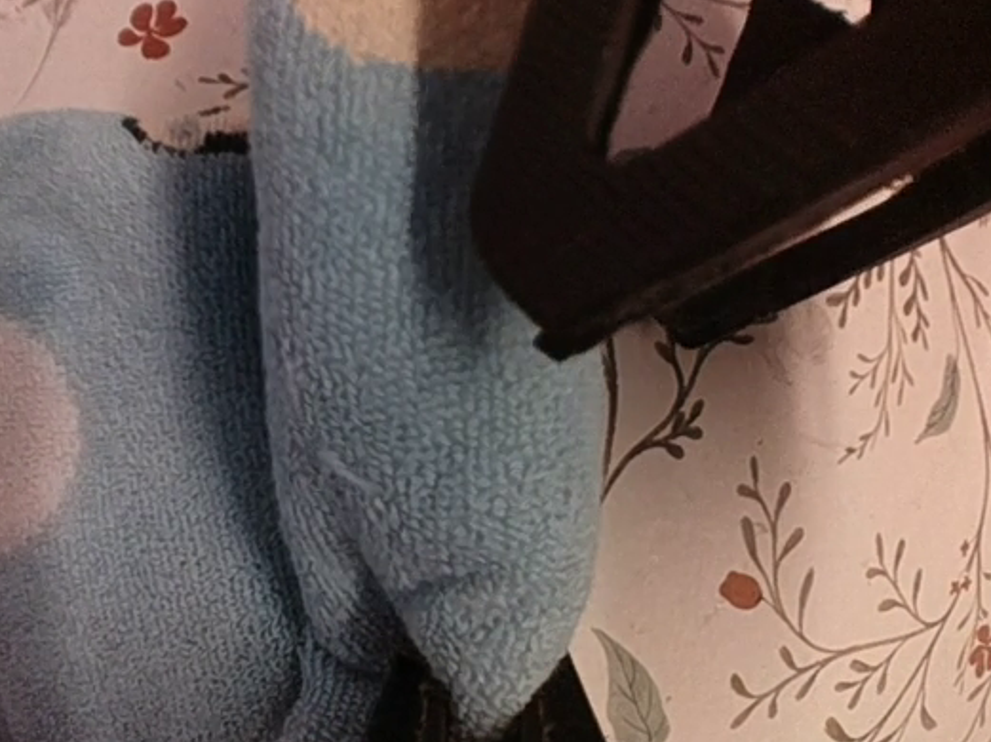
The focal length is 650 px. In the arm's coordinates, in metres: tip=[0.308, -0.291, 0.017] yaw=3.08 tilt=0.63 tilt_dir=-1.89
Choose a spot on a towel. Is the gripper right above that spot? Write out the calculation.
Towel: at (438, 449)
Spot straight below the gripper: (469, 627)
Error right in the image ≈ -0.009 m
Error up in the image ≈ 0.034 m
Image right, in the arm's axes = (cos(yaw), sin(yaw)) = (cos(3.08), sin(3.08)) = (-0.998, 0.062)
Image up, in the arm's axes = (-sin(yaw), cos(yaw)) = (-0.062, -0.998)
Move = error right × image right + error up × image up = -0.009 × (-0.998, 0.062) + 0.034 × (-0.062, -0.998) = (0.007, -0.034) m
New position = tip + move = (0.308, -0.291) + (0.007, -0.034) = (0.315, -0.325) m
Distance to move = √(0.007² + (-0.034)²) = 0.035 m
Lined up (within 0.02 m)? 0.035 ≥ 0.02, so no
